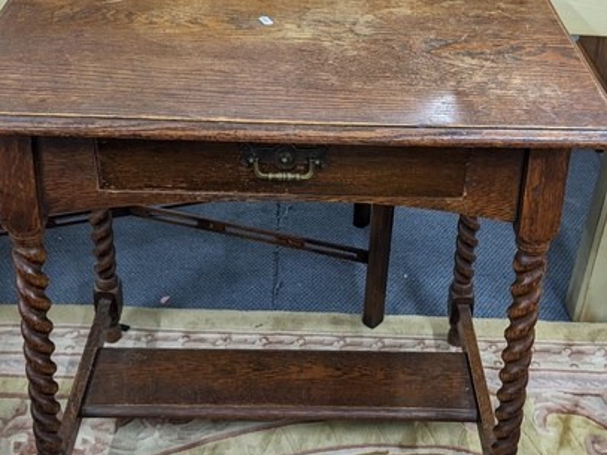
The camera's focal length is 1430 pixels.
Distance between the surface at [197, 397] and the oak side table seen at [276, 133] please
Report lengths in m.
roughly 0.61 meters
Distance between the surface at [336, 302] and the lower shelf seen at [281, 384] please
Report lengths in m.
roughly 0.41 meters
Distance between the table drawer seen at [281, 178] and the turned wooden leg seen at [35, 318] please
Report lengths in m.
roughly 0.38 meters
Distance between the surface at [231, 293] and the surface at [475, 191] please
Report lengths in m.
roughly 0.88 meters
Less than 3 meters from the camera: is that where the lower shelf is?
yes
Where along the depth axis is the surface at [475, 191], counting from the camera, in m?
roughly 1.71 meters
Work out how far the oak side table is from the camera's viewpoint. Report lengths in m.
roughly 1.62 meters
